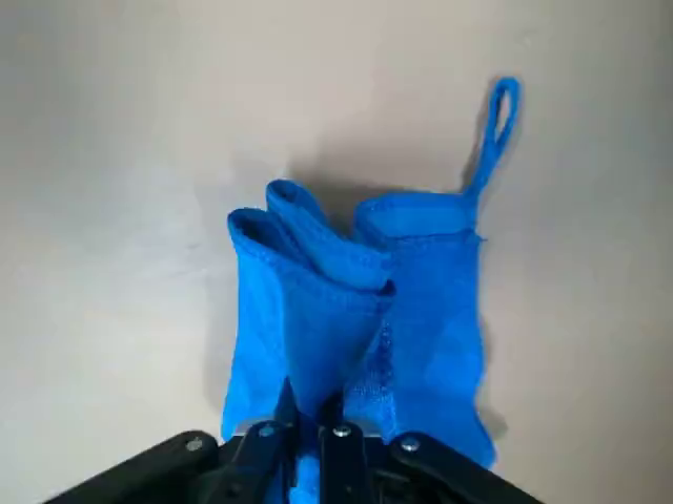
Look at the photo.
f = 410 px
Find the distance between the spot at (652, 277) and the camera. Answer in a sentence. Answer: The spot at (652, 277) sits 0.178 m from the camera.
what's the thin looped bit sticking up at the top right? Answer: a fabric hanging loop
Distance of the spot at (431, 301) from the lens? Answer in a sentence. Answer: In camera coordinates, the spot at (431, 301) has a depth of 0.178 m.
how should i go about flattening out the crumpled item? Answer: hold it by an edge or corner and gently pull the folds open, then smooth it down.
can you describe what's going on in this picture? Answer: a black gripper at the bottom of the view is pinching a bunched-up piece of blue fabric. the fabric has stitched edges and a hanging loop at one corner. it's over a plain, pale surface with nothing else around.
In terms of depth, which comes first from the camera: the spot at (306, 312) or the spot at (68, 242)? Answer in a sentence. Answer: Of the spot at (306, 312) and the spot at (68, 242), the shallower in depth is the spot at (306, 312).
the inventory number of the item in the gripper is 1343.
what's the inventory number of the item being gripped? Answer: 1343
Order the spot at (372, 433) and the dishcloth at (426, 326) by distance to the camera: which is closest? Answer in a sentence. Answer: Depth-wise, of the spot at (372, 433) and the dishcloth at (426, 326), the nearer is the spot at (372, 433).
